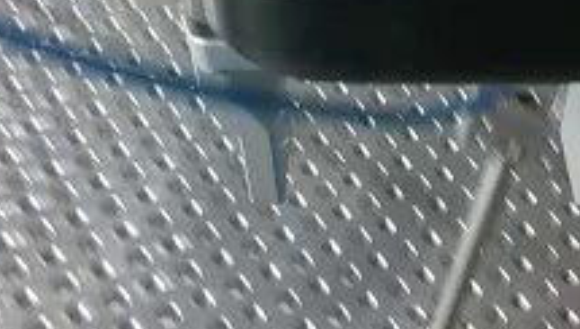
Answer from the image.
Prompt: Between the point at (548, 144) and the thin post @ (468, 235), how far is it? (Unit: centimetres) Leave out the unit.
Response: 15.0

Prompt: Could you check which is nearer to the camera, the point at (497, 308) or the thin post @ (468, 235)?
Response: thin post @ (468, 235)

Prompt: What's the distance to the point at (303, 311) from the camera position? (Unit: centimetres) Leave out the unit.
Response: 31.6

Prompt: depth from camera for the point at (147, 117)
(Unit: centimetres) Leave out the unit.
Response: 38.2

